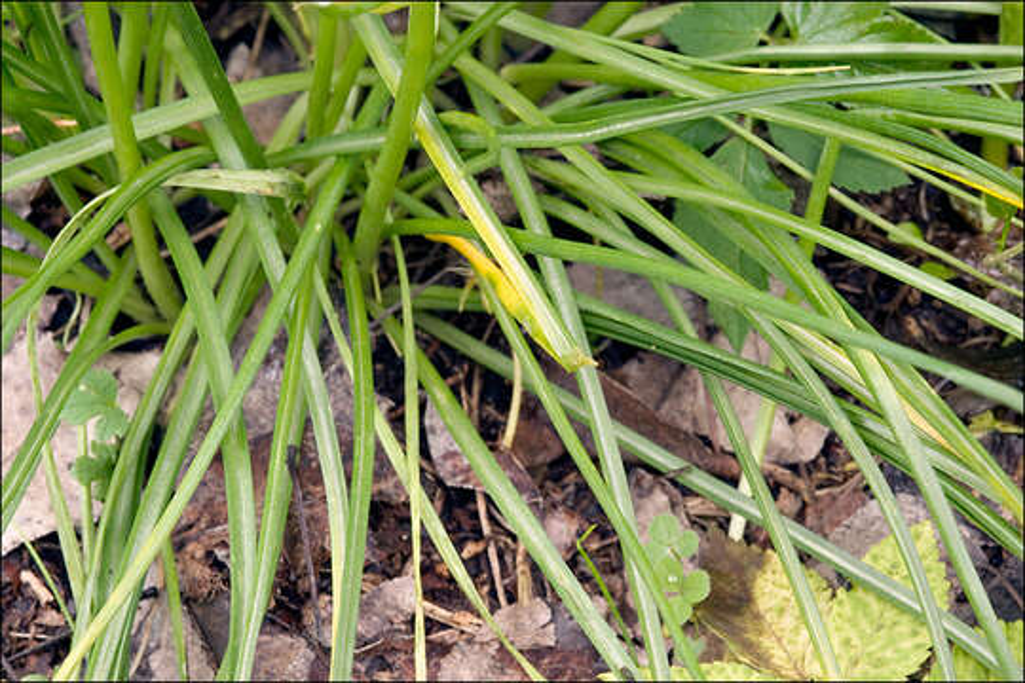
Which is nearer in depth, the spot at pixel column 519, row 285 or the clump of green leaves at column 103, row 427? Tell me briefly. The spot at pixel column 519, row 285 is closer to the camera.
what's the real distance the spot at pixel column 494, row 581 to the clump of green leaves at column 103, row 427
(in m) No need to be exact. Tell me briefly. roughly 0.15 m
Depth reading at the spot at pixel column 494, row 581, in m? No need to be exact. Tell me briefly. 0.43 m or so.
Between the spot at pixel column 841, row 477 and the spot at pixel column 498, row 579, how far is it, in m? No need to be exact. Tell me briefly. Just about 0.14 m.
